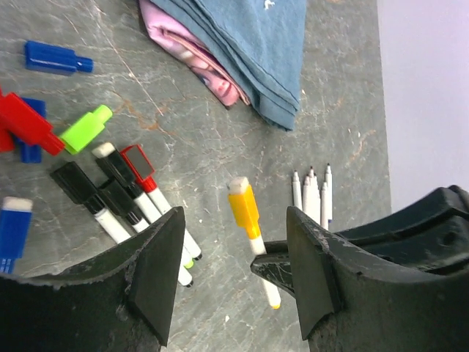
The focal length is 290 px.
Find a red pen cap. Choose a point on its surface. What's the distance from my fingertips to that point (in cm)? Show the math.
Where the fingertips would meet: pixel (234, 212), depth ≈ 14.9 cm
Red pen cap: pixel (134, 155), depth ≈ 18.9 cm
Forward = object depth − fingertip depth = 18.9 − 14.9 = 4.0 cm
Right of the fingertips ≈ -6.7 cm
Down from the fingertips ≈ -3.2 cm
Straight-line distance = √(forward² + right² + down²) = √(4.0² + (-6.7)² + (-3.2)²) = 8.4 cm
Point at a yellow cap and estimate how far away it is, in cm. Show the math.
Pixel: (242, 199)
Edge pixels: (232, 211), (255, 205)
Apparent size = √((255 − 232)² + (211 − 205)²) = 24 px
Actual size ≈ 1.5 cm
Distance from the camera = focal length × actual size / apparent size = 290 × 1.5 / 24 = 18.1 cm
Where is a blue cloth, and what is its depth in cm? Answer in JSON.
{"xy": [254, 40], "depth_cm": 24.6}
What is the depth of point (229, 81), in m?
0.260
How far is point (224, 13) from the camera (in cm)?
22.8
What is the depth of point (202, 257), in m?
0.243
